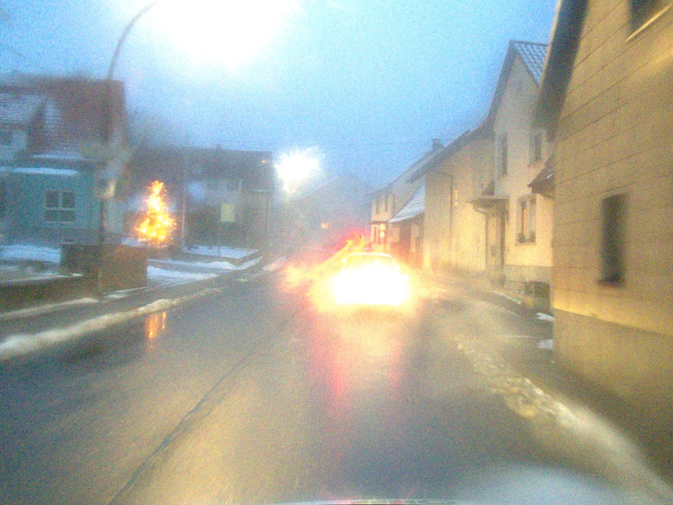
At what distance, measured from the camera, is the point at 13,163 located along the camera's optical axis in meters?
36.6

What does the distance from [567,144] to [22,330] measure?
8658 mm

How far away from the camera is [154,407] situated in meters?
6.68

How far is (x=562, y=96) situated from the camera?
8.71 meters

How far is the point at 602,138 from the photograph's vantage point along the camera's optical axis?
7315 mm

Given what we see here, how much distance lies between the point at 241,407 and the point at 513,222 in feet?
69.2

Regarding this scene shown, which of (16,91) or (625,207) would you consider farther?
(16,91)

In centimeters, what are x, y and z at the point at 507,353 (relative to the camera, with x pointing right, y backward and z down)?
(242, -955, 136)

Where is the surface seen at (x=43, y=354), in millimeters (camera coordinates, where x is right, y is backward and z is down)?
(-4197, -9977, 1389)

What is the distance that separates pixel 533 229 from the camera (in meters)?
24.3

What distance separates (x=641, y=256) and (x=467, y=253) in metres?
27.1

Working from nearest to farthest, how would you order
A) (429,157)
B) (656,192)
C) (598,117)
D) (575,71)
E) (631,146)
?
(656,192)
(631,146)
(598,117)
(575,71)
(429,157)

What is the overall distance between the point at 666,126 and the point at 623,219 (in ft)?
4.80

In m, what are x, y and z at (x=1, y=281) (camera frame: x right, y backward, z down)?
(-6.32, -13.18, 0.52)

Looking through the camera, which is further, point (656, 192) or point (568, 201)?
point (568, 201)

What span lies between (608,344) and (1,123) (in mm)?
36529

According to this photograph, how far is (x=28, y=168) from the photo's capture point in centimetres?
3691

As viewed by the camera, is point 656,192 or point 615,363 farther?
point 615,363

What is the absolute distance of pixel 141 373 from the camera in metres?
8.37

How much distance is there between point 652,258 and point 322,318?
9588 millimetres

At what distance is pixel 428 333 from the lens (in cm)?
1244

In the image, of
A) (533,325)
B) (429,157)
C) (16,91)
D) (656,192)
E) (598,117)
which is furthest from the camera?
(429,157)

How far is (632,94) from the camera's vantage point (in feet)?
21.4
